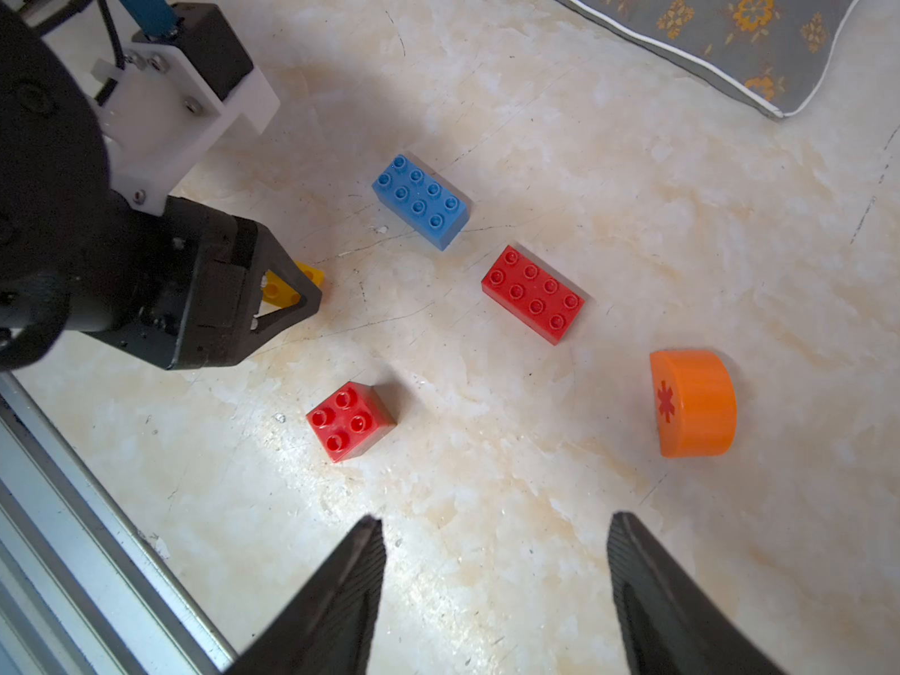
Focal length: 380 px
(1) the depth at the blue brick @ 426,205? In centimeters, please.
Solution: 26.9 cm.
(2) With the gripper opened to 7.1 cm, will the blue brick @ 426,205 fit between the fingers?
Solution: Yes.
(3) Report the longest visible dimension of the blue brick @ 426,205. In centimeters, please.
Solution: 6.5 cm.
